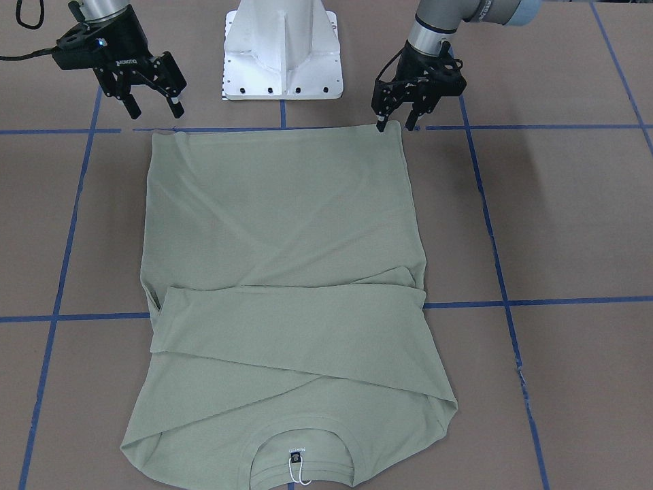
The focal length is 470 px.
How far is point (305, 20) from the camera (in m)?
0.953
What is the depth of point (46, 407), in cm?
75.0
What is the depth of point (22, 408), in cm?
75.1
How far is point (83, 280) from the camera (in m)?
0.841
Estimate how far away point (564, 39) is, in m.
1.150
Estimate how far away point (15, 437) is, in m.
0.728
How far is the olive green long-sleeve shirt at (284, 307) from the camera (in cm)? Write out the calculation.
Edges: (145, 307), (424, 307)
True size ≈ 48.4 cm
Size in pixels = 424 - 145 = 279 px
Distance = focal length · true size / size in pixels = 470 · 48.4 / 279 = 81.5 cm
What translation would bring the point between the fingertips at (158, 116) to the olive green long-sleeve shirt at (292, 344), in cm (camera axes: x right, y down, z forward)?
23.0, 39.0, -0.1
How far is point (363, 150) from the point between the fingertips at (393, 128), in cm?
7.4
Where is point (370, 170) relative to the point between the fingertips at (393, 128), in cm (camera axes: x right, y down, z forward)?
-4.8, 8.5, -0.2
